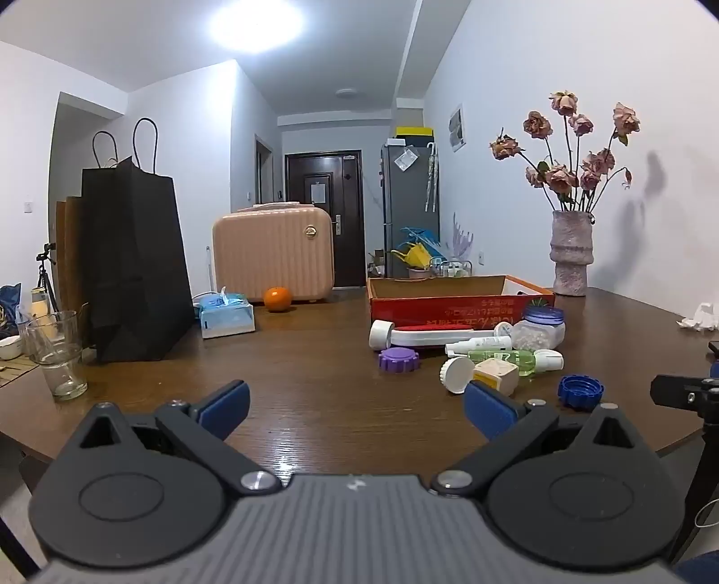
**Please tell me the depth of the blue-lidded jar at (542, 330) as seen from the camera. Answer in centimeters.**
43.2

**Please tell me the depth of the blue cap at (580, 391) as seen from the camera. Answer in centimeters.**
29.3

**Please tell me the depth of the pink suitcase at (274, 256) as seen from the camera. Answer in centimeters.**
80.0

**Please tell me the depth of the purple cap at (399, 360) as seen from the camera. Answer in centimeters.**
41.9

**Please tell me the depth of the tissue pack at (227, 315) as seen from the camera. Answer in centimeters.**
58.1

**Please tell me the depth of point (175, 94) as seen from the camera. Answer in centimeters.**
255.8

